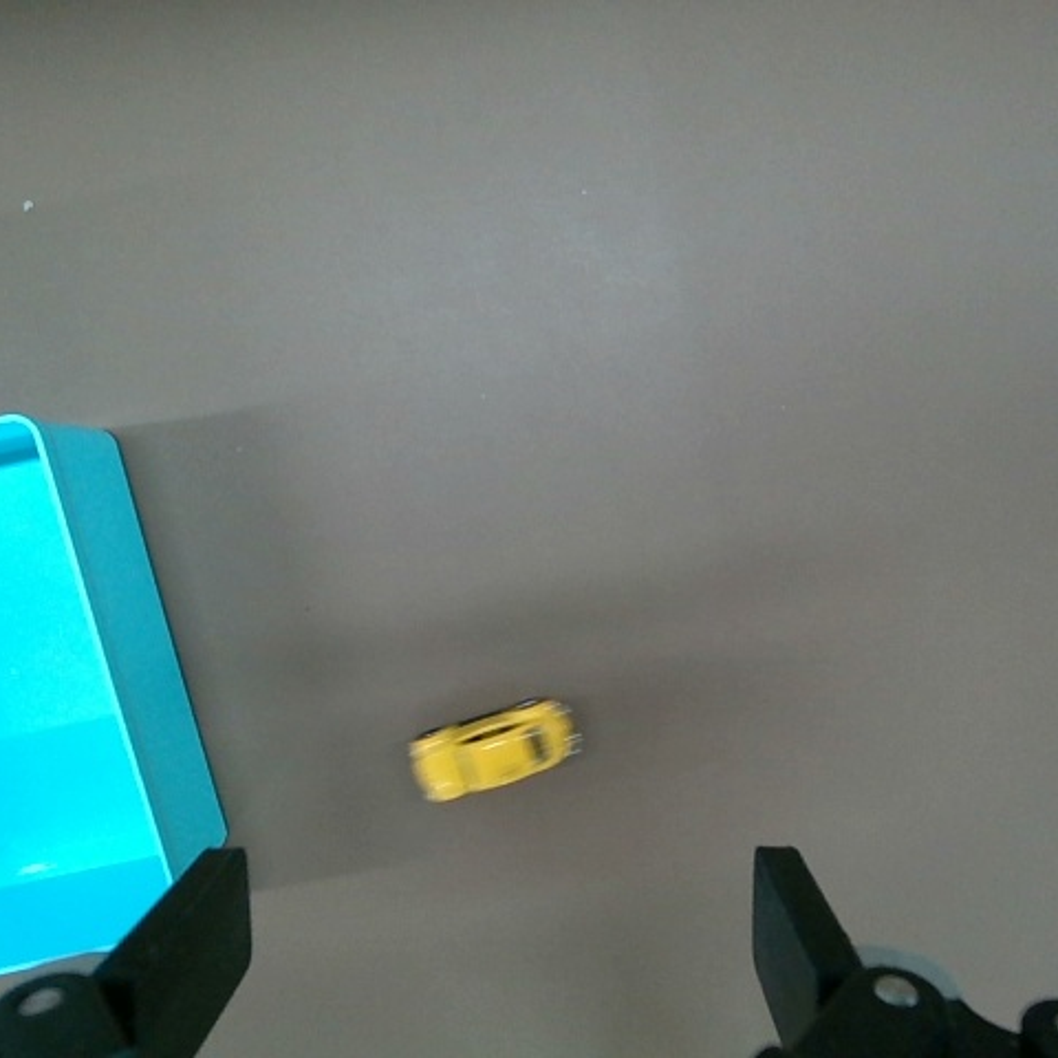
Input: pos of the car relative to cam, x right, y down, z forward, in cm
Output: (-4.4, 14.0, 56.3)
